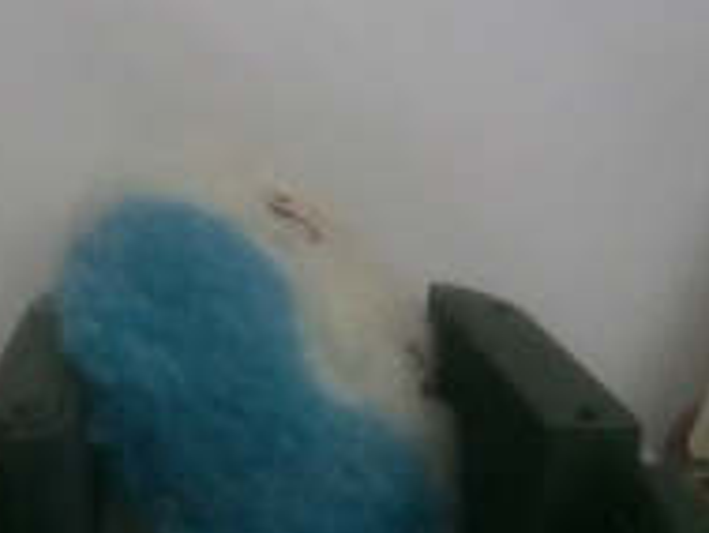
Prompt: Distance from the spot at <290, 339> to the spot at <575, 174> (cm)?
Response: 11.5 centimeters.

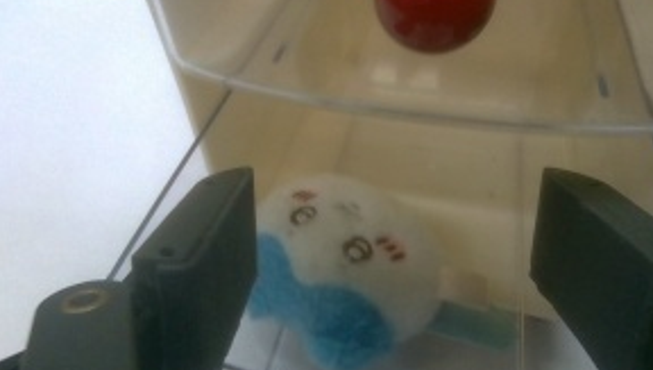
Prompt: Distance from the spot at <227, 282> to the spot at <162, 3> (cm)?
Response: 6.1 centimeters.

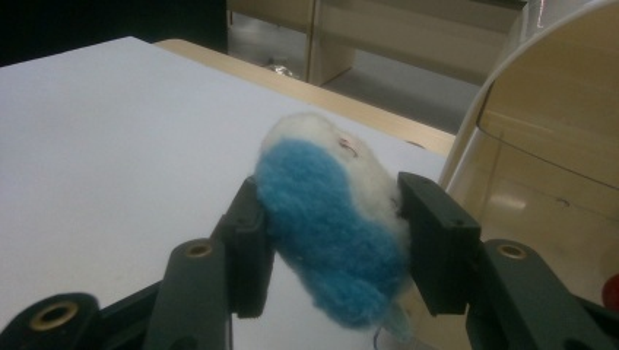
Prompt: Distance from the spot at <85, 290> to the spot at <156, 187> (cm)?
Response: 10.8 centimeters.

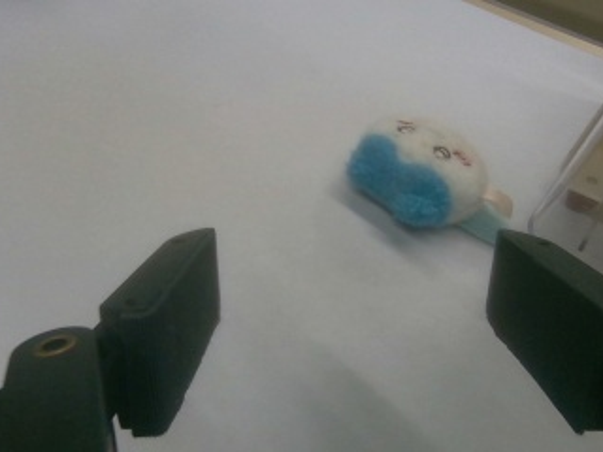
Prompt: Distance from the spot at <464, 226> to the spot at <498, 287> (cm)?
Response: 10.9 centimeters.

